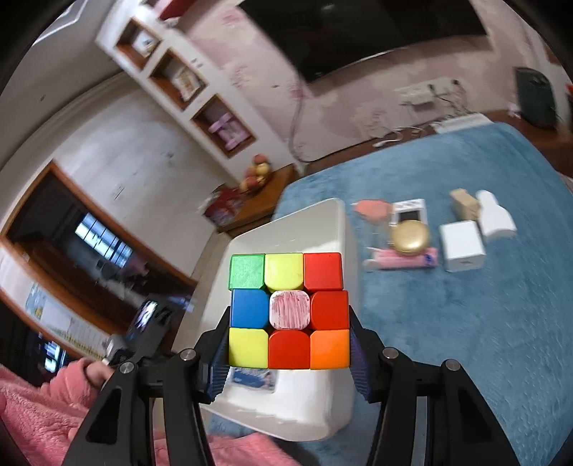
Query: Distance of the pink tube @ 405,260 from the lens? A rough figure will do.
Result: 256 mm.
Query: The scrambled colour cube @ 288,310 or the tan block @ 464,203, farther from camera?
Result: The tan block.
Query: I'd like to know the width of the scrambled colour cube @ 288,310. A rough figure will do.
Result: 53 mm.
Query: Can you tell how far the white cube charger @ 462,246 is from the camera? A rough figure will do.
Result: 203 mm.
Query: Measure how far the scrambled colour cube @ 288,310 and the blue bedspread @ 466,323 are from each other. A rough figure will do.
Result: 221 mm.
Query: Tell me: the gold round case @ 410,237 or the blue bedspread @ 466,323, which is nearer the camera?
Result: The blue bedspread.
